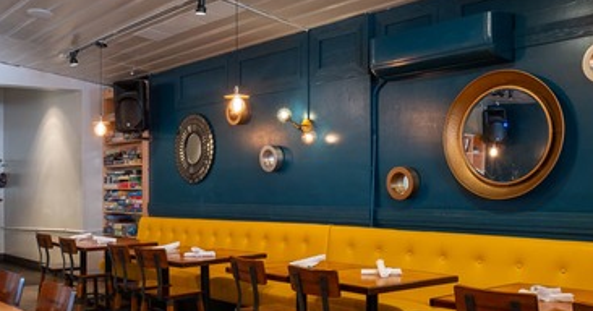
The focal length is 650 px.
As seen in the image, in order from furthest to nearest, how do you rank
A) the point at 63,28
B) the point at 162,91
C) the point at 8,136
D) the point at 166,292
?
1. the point at 8,136
2. the point at 162,91
3. the point at 63,28
4. the point at 166,292

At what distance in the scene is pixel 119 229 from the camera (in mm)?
9528

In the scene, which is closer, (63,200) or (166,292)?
(166,292)

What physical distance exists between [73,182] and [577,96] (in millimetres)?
7454

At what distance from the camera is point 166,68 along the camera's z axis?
8.92 m

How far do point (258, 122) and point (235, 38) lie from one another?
100 centimetres

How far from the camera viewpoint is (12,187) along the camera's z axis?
1193 cm

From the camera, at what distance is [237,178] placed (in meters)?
7.81

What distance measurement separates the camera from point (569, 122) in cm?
504

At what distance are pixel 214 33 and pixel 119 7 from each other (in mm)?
1204

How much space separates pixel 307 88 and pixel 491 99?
2.11 m

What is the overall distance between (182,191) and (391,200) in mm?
3456

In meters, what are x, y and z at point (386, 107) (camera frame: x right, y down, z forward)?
(0.81, -0.44, 6.24)

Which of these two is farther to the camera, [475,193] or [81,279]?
[81,279]

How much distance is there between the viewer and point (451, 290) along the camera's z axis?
557 cm

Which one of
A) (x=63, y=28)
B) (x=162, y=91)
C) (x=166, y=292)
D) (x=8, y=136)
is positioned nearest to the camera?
(x=166, y=292)

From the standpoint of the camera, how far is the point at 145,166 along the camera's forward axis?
30.5ft

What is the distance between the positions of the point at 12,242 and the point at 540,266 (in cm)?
1011

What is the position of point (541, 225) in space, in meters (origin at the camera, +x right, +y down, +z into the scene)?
(1.80, 0.53, 5.13)

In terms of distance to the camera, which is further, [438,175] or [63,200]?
[63,200]

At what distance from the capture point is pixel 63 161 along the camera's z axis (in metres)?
10.2

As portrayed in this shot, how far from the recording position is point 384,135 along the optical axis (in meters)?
6.24

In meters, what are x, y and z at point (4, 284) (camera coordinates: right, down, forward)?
(-1.91, 0.84, 3.98)
